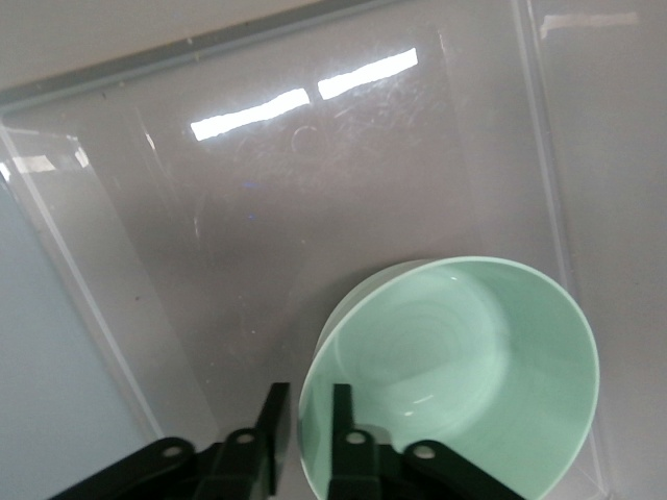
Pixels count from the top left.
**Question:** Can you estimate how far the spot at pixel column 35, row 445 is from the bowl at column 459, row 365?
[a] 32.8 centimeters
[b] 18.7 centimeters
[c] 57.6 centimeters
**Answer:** [b] 18.7 centimeters

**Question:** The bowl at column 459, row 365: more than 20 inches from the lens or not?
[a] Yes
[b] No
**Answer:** [b] No

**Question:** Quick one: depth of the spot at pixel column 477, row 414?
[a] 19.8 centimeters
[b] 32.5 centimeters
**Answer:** [a] 19.8 centimeters

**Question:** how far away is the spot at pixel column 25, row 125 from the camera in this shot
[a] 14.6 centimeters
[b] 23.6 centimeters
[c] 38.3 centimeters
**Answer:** [a] 14.6 centimeters

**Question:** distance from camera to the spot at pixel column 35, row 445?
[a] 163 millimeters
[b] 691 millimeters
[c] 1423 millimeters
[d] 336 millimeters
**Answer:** [a] 163 millimeters

